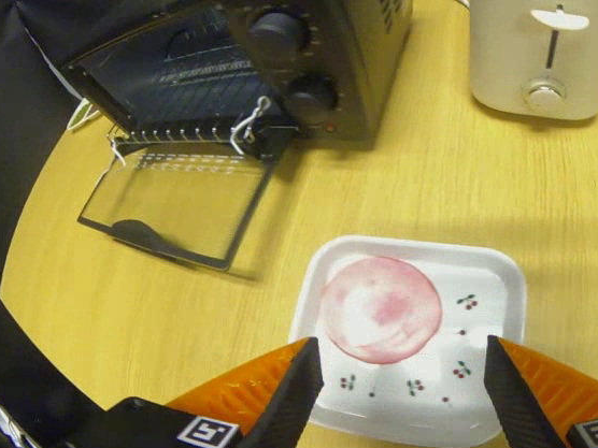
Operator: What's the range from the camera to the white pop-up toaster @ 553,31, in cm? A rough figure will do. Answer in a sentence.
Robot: The white pop-up toaster @ 553,31 has a depth from the camera of 15 cm.
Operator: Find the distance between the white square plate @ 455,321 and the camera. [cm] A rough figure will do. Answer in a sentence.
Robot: The distance between the lens and the white square plate @ 455,321 is 19 cm.
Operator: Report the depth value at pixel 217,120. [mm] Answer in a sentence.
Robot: From the lens, pixel 217,120 is about 312 mm away.
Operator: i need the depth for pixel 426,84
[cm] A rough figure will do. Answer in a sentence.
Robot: In this image, the depth of pixel 426,84 is roughly 31 cm.
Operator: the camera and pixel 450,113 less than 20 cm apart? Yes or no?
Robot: No
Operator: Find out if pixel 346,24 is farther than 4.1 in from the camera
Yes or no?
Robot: Yes
